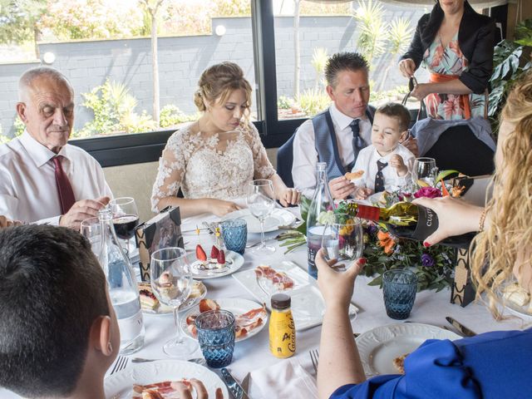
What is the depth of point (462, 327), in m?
1.13
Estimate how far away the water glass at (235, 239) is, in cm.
161.6
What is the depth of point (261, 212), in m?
1.70
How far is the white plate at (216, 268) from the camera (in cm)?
149.7
